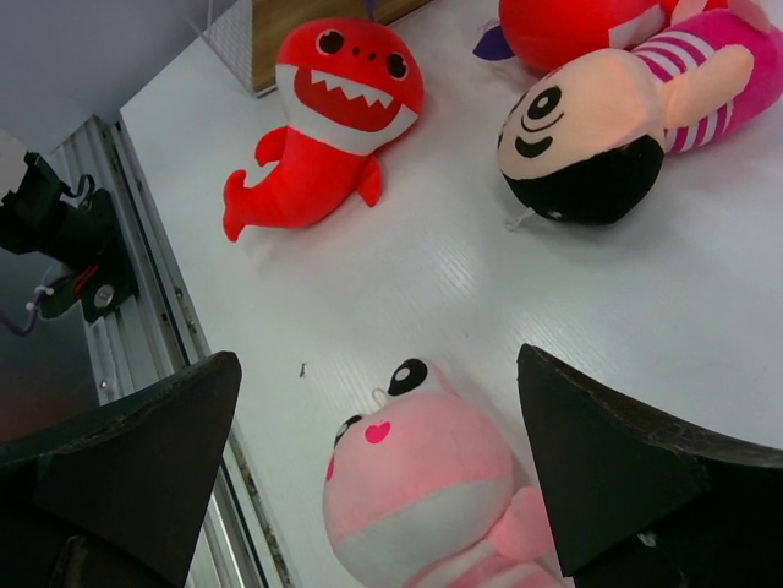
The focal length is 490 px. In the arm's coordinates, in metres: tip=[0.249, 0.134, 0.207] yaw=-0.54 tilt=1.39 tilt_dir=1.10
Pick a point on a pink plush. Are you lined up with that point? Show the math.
Pink plush: at (425, 511)
Where the gripper would land if lowered straight down: (475, 439)
Error right in the image ~ -0.026 m
Error up in the image ~ -0.033 m
Image right, in the arm's axes = (cos(yaw), sin(yaw)) = (cos(-0.54), sin(-0.54)) = (0.858, -0.514)
Image up, in the arm's axes = (-sin(yaw), cos(yaw)) = (0.514, 0.858)
Move = error right * image right + error up * image up = -0.026 * (0.858, -0.514) + (-0.033) * (0.514, 0.858) = (-0.039, -0.015) m
Target = tip + move = (0.249, 0.134) + (-0.039, -0.015) = (0.210, 0.119) m
Length of the move = sqrt((-0.039)**2 + (-0.015)**2) = 0.042 m
Lined up (within 0.02 m)? 0.042 >= 0.02, so no
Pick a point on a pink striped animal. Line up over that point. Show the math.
Pink striped animal: at (585, 140)
Where the gripper would land if lowered straight down: (475, 439)
Error right in the image ~ 0.084 m
Error up in the image ~ 0.142 m
Image right, in the arm's axes = (cos(yaw), sin(yaw)) = (cos(-0.54), sin(-0.54)) = (0.858, -0.514)
Image up, in the arm's axes = (-sin(yaw), cos(yaw)) = (0.514, 0.858)
Move = error right * image right + error up * image up = 0.084 * (0.858, -0.514) + 0.142 * (0.514, 0.858) = (0.145, 0.079) m
Target = tip + move = (0.249, 0.134) + (0.145, 0.079) = (0.394, 0.213) m
Length of the move = sqrt(0.145**2 + 0.079**2) = 0.165 m
Lined up already (within 0.02 m)? 0.165 >= 0.02, so no
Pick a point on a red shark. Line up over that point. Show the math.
Red shark: at (349, 76)
Where the gripper would land if lowered straight down: (475, 439)
Error right in the image ~ -0.067 m
Error up in the image ~ 0.281 m
Image right, in the arm's axes = (cos(yaw), sin(yaw)) = (cos(-0.54), sin(-0.54)) = (0.858, -0.514)
Image up, in the arm's axes = (-sin(yaw), cos(yaw)) = (0.514, 0.858)
Move = error right * image right + error up * image up = -0.067 * (0.858, -0.514) + 0.281 * (0.514, 0.858) = (0.087, 0.276) m
Target = tip + move = (0.249, 0.134) + (0.087, 0.276) = (0.336, 0.410) m
Length of the move = sqrt(0.087**2 + 0.276**2) = 0.289 m
Lined up already (within 0.02 m)? 0.289 >= 0.02, so no
